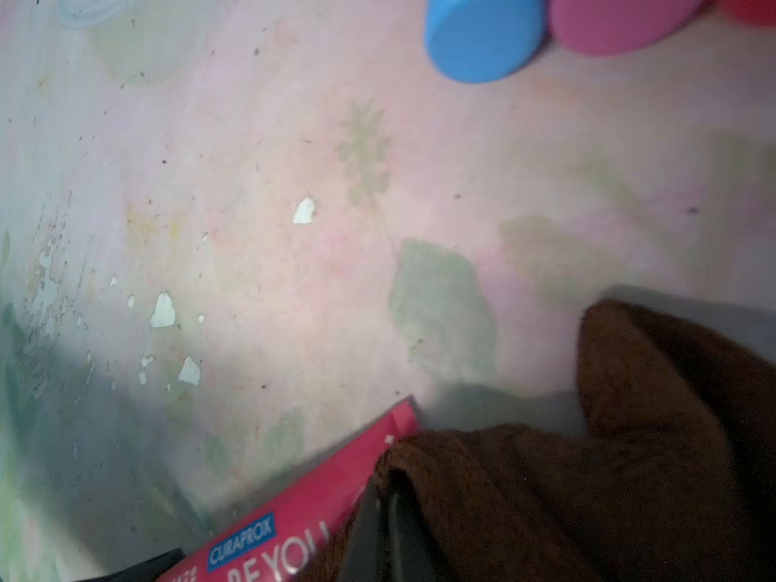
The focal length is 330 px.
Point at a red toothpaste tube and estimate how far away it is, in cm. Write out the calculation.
Pixel: (263, 550)
Edge pixels: (283, 491), (322, 546)
Span in pixels = sqrt((322 - 283)^2 + (546 - 491)^2) = 67 px
Real span ≈ 2.3 cm
Depth = focal length * real span / span in pixels = 330 * 2.3 / 67 = 11.3 cm
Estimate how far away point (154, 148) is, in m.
0.185
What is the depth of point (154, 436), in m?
0.175
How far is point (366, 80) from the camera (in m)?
0.120
